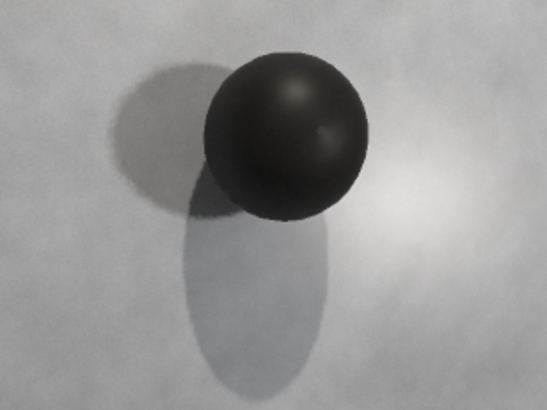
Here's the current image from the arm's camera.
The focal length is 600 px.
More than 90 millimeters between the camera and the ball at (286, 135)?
Yes
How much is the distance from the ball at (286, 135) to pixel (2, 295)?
135 millimeters
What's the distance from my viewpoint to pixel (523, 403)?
346 millimeters
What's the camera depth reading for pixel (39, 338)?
247 millimeters
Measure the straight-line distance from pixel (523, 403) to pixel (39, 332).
272 millimeters
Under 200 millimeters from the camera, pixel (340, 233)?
No
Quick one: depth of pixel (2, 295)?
241 millimeters
